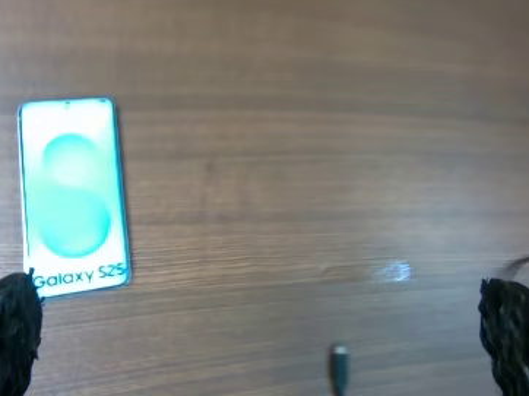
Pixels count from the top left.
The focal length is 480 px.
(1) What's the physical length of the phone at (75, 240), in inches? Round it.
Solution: 6
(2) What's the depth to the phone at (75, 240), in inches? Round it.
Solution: 14
